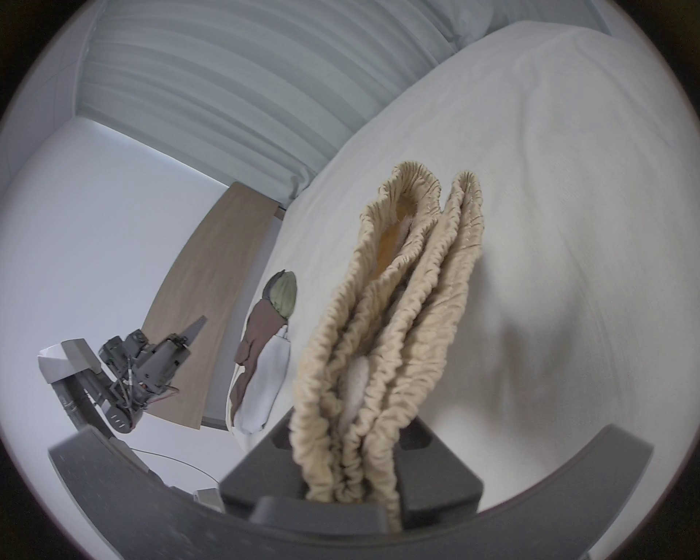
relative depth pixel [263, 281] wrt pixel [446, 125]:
648 millimetres.
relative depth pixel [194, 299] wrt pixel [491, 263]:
632 millimetres.
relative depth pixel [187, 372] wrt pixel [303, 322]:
221 millimetres.
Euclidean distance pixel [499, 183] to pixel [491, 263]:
104 millimetres.
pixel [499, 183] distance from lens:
169 millimetres.
